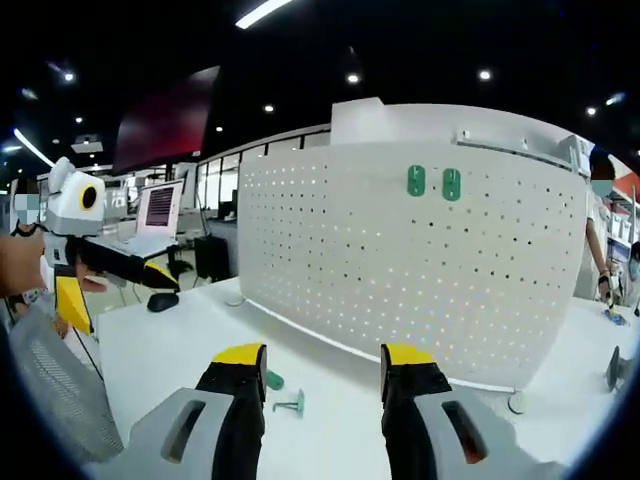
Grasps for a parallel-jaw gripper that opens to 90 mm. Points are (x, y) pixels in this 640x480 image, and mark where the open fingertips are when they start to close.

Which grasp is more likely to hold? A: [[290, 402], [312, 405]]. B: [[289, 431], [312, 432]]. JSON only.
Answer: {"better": "A", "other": "misses"}

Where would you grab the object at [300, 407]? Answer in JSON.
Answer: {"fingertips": [[290, 402], [312, 404]]}

